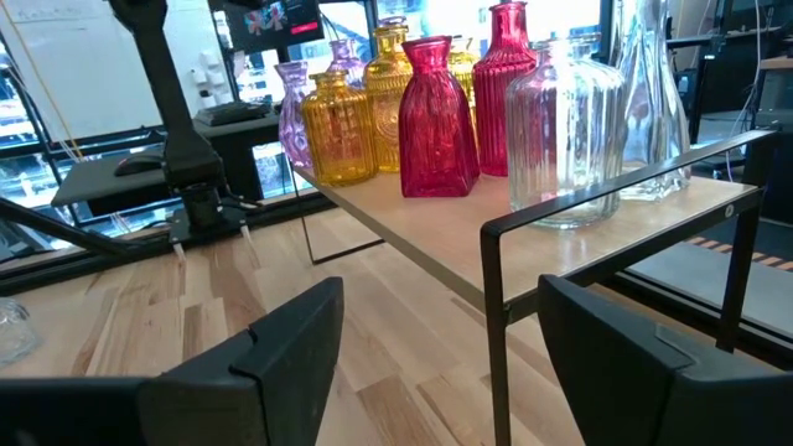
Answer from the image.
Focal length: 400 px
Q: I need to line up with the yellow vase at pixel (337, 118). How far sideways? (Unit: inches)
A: Close to 2.7 in to the left.
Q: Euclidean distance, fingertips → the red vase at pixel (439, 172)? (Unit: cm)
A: 19.5 cm, roughly.
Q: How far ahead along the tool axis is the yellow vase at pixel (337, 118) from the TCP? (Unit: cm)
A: 25.9 cm or so.
